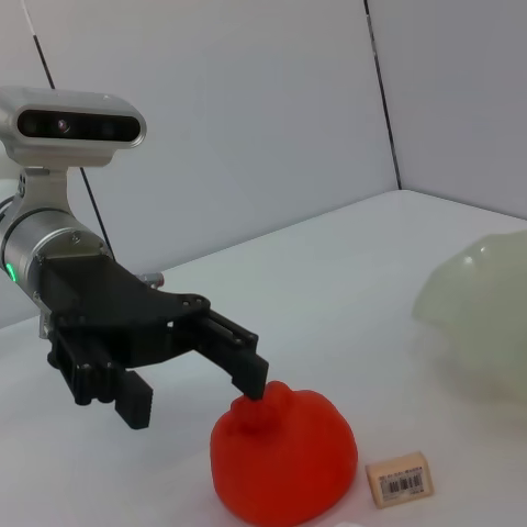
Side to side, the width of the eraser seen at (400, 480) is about 3.2 centimetres.
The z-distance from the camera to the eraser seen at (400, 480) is 35.5 centimetres.
